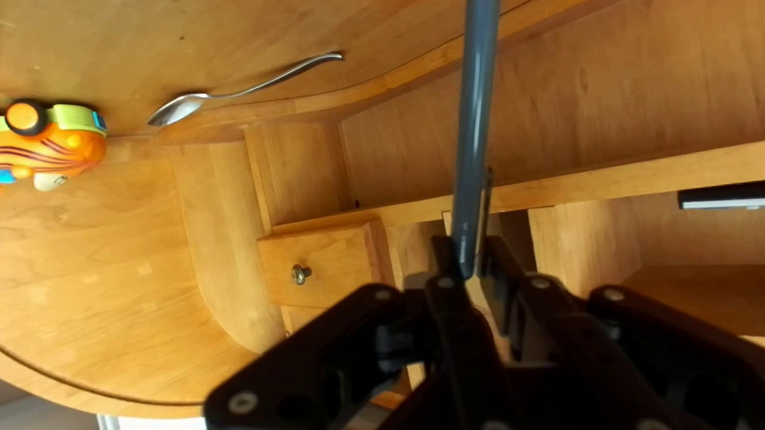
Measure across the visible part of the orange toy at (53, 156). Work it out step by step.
Physical size ~ 7.8 cm
Endpoints: (53, 104), (53, 188)
Apparent size = 188 - 104 = 84 px
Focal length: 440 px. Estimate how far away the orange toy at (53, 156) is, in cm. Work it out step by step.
Depth = focal length * physical size / apparent size = 440 * 7.8 / 84 = 40.9 cm
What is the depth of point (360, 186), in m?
0.629
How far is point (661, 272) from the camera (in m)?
0.349
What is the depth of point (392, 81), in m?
0.496
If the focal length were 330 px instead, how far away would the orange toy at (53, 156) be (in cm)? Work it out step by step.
Depth = focal length * physical size / apparent size = 330 * 7.8 / 84 = 30.6 cm
